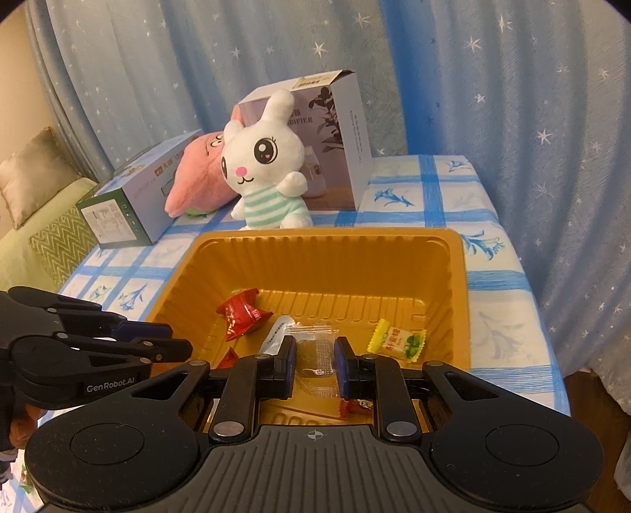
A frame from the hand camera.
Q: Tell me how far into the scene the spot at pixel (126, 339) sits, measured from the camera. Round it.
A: 19 cm.
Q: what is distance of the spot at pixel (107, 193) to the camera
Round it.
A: 42 cm.
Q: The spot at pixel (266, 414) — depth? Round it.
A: 23 cm.
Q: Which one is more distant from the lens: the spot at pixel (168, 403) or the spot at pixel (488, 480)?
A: The spot at pixel (168, 403).
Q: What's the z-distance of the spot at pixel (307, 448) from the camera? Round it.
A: 5 cm.
